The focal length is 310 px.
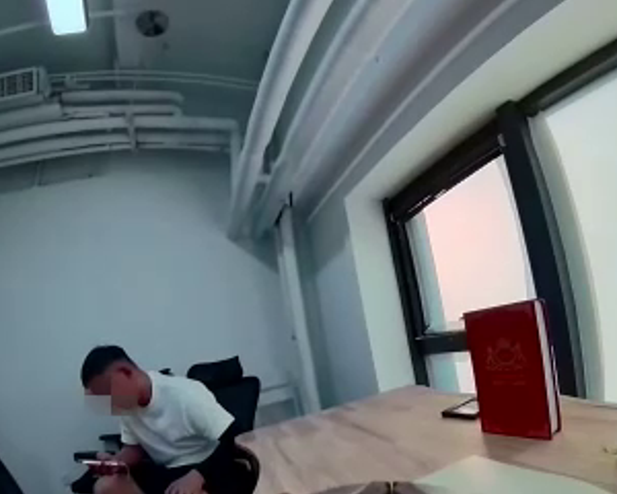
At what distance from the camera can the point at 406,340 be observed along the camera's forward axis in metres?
1.633

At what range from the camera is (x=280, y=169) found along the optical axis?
1824 mm

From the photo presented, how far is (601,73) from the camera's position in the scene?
0.755m

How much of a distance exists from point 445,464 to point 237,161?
234.9 cm

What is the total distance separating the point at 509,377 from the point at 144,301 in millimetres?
2453

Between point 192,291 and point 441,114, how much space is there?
2.070 metres

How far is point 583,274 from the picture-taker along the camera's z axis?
0.814 meters

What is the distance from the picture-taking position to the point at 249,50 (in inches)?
98.89

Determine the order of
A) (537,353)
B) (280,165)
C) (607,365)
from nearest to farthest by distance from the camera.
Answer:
(537,353) < (607,365) < (280,165)

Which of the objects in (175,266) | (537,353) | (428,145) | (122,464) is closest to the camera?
(537,353)

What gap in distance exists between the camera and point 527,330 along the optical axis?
1.493ft

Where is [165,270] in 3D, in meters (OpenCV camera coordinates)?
(-1.106, 0.149, 2.428)

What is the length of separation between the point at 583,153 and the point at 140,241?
2773 millimetres

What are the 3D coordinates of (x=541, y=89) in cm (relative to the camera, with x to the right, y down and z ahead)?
(82.0, -65.2, 95.0)

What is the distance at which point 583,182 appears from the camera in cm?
84.2

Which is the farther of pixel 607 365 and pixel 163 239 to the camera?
pixel 163 239

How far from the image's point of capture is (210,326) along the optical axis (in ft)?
7.760

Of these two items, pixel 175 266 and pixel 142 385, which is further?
pixel 175 266

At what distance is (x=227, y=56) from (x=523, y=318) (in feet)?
9.460

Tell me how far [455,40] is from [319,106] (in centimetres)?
59.6

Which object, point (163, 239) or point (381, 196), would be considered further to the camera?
point (163, 239)

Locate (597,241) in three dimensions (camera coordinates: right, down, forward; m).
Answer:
(0.954, -0.074, 0.781)

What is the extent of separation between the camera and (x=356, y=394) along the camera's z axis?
174.8 cm
